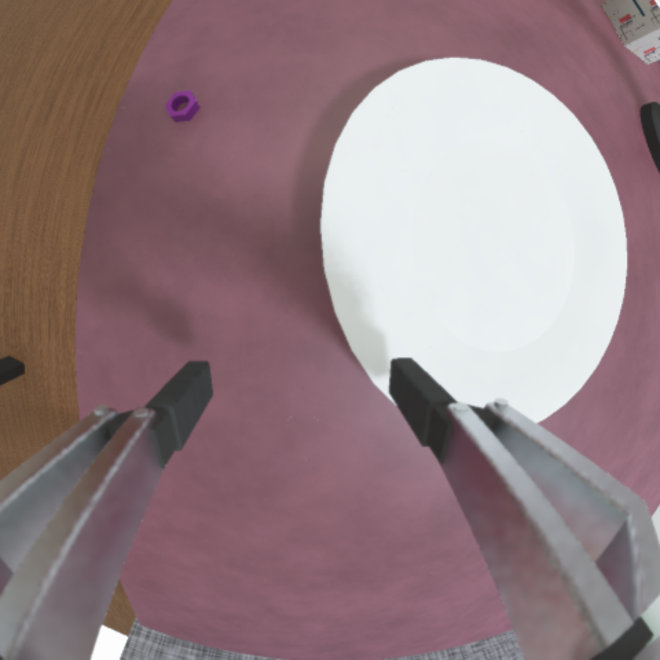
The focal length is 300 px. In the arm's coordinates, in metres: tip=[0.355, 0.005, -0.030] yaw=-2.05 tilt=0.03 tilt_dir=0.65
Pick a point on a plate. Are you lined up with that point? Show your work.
Plate: pixel (473, 235)
Spot straight below the gripper: (301, 355)
Offset right in the image ≈ 0.092 m
Offset up in the image ≈ 0.065 m
Image right, in the arm's axes = (cos(yaw), sin(yaw)) = (cos(-2.05), sin(-2.05)) = (-0.461, -0.887)
Image up, in the arm's axes = (-sin(yaw), cos(yaw)) = (0.887, -0.461)
Move = offset right · image right + offset up · image up = 0.092 · (-0.461, -0.887) + 0.065 · (0.887, -0.461) = (0.015, -0.112) m
Target = tip + move = (0.355, 0.005) + (0.015, -0.112) = (0.370, -0.107) m
Length of the move = √(0.015² + (-0.112)²) = 0.113 m
Lined up (within 0.02 m)? 0.113 ≥ 0.02, so no
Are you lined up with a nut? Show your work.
Nut: pixel (180, 101)
Spot straight below the gripper: (301, 355)
Offset right in the image ≈ -0.065 m
Offset up in the image ≈ 0.144 m
Image right, in the arm's axes = (cos(yaw), sin(yaw)) = (cos(-2.05), sin(-2.05)) = (-0.461, -0.887)
Image up, in the arm's axes = (-sin(yaw), cos(yaw)) = (0.887, -0.461)
Move = offset right · image right + offset up · image up = -0.065 · (-0.461, -0.887) + 0.144 · (0.887, -0.461) = (0.158, -0.009) m
Target = tip + move = (0.355, 0.005) + (0.158, -0.009) = (0.513, -0.004) m
Length of the move = √(0.158² + (-0.009)²) = 0.158 m
Lined up (within 0.02 m)? 0.158 ≥ 0.02, so no
